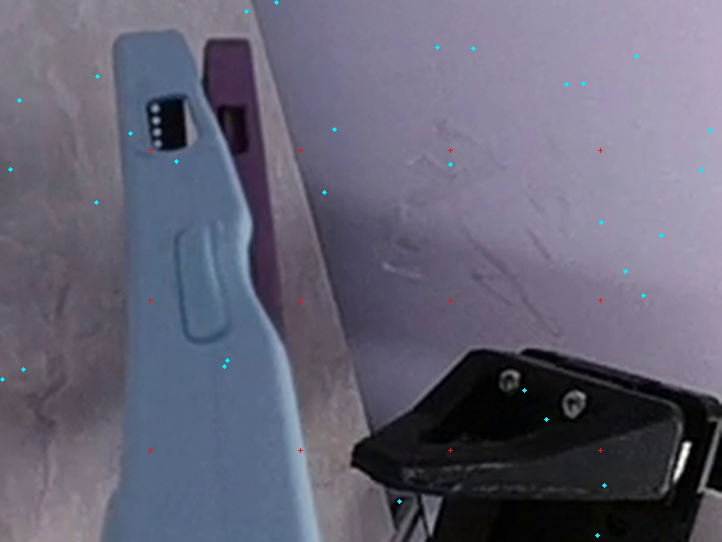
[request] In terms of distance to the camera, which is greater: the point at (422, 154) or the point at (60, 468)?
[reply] the point at (422, 154)
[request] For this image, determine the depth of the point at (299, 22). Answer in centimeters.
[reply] 77.1 centimeters
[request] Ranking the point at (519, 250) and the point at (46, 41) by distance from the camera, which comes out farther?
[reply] the point at (519, 250)
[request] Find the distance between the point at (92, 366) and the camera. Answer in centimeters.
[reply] 37.4 centimeters
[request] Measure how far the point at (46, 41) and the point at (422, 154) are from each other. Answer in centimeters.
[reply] 41.4 centimeters
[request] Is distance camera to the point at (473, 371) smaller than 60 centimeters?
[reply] yes
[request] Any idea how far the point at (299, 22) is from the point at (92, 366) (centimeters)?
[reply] 47.1 centimeters
